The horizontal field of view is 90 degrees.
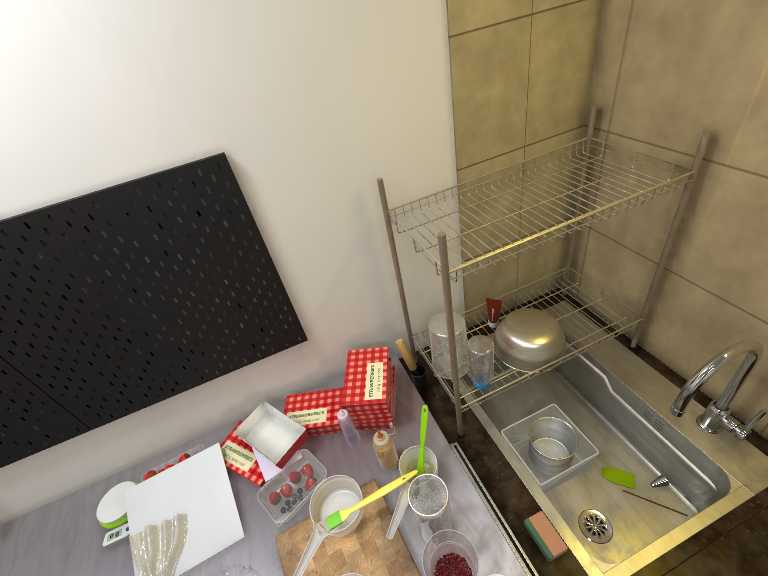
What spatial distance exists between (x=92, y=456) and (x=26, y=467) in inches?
5.57

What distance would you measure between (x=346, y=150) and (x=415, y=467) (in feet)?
2.621

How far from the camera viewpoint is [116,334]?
2.936 ft

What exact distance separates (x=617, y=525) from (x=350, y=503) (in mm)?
729

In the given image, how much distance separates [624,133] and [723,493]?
2.960 ft

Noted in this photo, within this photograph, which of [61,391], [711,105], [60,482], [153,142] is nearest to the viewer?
[153,142]

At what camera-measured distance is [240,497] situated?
100.9 centimetres

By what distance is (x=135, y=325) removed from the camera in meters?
0.900

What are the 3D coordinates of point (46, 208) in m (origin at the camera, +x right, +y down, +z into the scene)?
(-0.625, -0.147, 0.711)

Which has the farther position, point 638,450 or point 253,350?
point 638,450

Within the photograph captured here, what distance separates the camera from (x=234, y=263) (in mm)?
910

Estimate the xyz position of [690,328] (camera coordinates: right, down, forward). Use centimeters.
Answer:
(81.3, 10.7, 101.9)

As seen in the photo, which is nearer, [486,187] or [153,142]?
[153,142]

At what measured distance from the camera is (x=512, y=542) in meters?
0.861

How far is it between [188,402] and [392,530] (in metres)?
0.668

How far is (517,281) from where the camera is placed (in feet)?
4.434

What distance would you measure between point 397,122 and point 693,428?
1069mm

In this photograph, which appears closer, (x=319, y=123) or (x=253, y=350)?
(x=319, y=123)

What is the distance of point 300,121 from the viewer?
2.647 ft

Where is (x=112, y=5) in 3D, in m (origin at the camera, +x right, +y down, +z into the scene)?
(-0.431, -0.448, 0.610)

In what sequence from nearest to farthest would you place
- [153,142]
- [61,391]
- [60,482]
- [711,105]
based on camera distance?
[153,142]
[711,105]
[61,391]
[60,482]

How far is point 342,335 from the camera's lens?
118.5 cm

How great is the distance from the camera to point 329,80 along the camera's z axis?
78.5 cm
